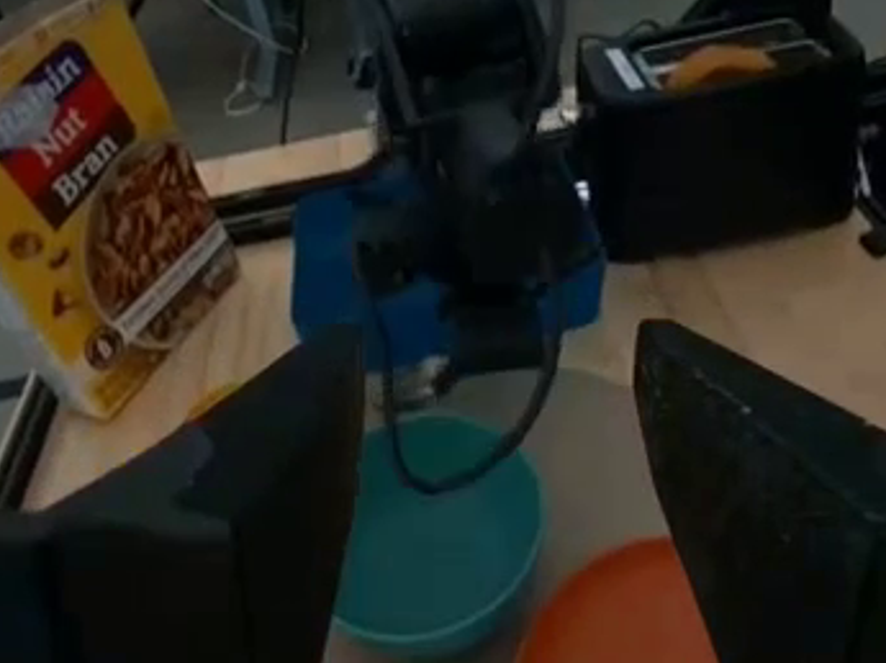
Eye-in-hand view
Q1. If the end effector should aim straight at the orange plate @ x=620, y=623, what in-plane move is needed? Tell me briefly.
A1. 9.1 cm to the right and 31.9 cm down, roughly.

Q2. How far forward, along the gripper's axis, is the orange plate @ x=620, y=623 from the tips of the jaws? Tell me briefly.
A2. Roughly 26.5 cm ahead of the tips.

